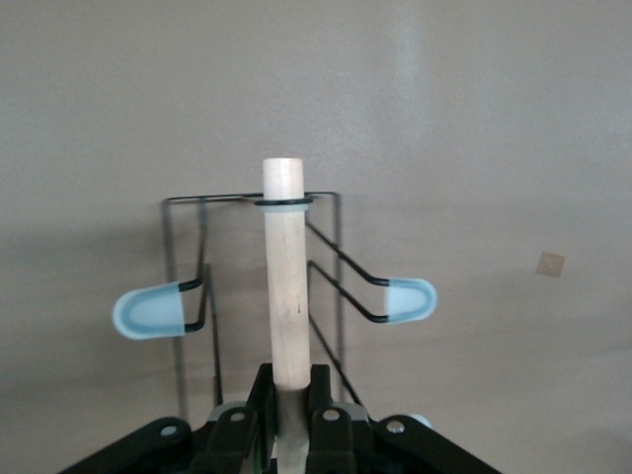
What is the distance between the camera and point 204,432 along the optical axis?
119mm

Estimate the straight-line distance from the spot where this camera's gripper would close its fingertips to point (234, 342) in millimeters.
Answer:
191

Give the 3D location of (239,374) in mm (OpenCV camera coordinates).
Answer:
(-72, 121, 347)

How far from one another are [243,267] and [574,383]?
38.6cm

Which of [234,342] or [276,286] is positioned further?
[234,342]

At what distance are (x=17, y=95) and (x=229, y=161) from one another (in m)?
0.159

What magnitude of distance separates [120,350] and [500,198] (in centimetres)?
37.2

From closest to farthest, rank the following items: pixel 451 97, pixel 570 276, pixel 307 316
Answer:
pixel 307 316 → pixel 451 97 → pixel 570 276

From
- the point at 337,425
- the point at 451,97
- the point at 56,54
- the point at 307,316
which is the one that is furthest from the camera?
the point at 451,97

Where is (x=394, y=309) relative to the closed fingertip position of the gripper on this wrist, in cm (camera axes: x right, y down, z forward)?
(4.3, -3.3, 0.2)

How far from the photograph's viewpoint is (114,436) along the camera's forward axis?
335 mm

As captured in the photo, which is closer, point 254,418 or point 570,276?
point 254,418

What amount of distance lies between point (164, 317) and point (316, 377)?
63 millimetres

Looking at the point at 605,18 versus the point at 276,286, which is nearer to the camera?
the point at 276,286

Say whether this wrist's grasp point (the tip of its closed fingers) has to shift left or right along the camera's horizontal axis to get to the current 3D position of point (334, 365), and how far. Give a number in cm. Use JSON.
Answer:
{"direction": "right", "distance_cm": 2.4}

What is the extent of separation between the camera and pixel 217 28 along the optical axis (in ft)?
0.979

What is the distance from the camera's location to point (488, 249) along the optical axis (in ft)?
1.230

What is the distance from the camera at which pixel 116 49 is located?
288 millimetres

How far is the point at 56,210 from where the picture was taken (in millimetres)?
298

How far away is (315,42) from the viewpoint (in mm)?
314

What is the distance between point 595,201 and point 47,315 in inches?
20.54

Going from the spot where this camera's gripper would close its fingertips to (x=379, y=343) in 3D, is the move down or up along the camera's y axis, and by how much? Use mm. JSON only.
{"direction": "down", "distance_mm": 36}

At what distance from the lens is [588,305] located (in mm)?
408

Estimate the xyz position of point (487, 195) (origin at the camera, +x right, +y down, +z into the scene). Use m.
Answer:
(0.161, -0.044, 0.365)

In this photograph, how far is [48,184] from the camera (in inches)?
11.58

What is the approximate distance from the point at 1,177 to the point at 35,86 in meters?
0.073

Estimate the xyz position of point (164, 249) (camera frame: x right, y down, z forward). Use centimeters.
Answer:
(-12.9, 0.7, 31.8)
